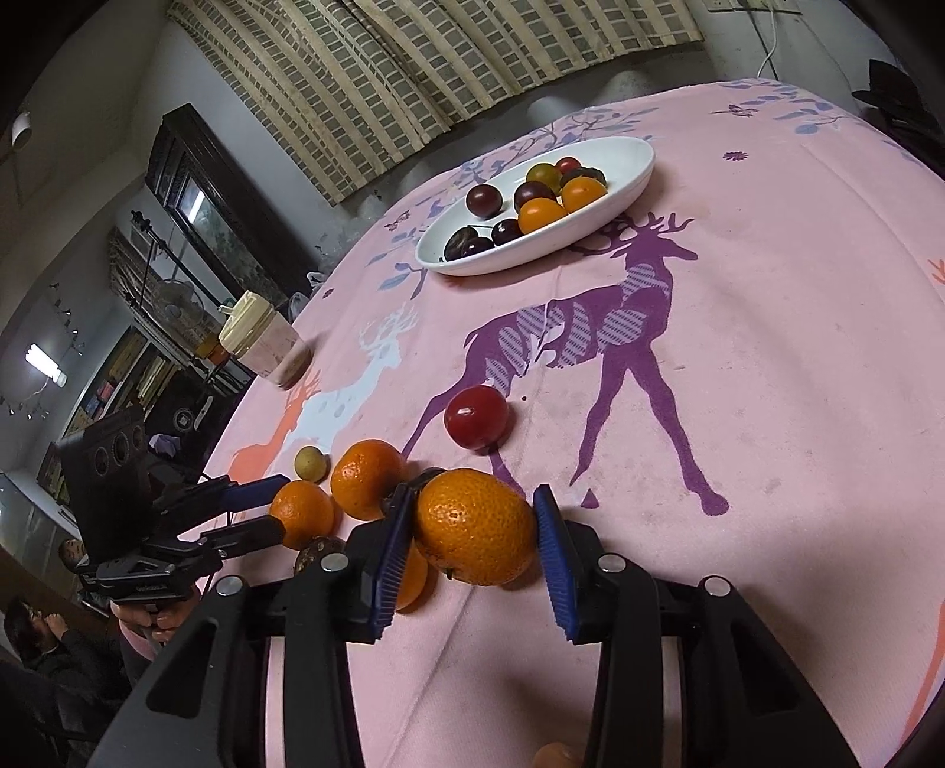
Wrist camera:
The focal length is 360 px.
| the red tomato at (x=477, y=414)_width | 31 millimetres |
| the red tomato at (x=477, y=414) depth estimate | 169 millimetres |
| deeper of the dark fruit at (x=530, y=190) and the jar | The jar |
| the plate camera depth | 277 millimetres |
